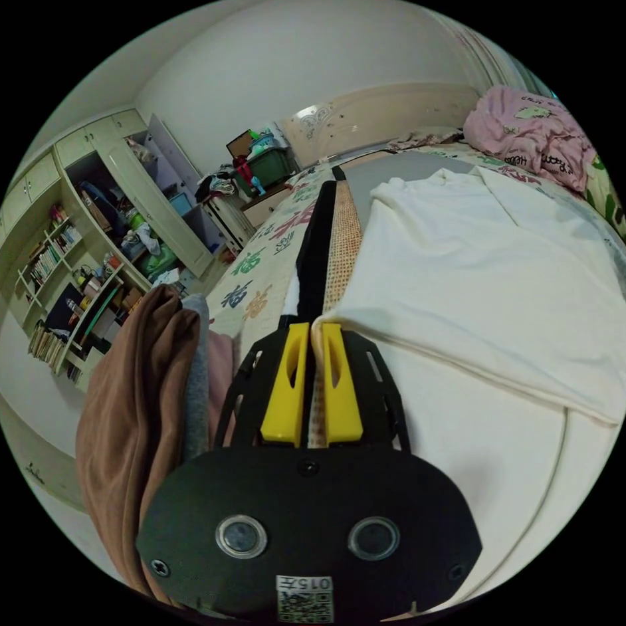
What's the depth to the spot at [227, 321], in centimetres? It's roughly 41.7 centimetres from the lens.
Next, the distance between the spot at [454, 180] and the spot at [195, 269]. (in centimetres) approx 298.4 centimetres
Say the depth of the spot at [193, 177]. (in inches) Depth: 83.7 inches.
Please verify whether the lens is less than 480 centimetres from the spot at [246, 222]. yes
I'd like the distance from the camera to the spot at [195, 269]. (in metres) It's 2.425 metres away.
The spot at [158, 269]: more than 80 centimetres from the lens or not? yes
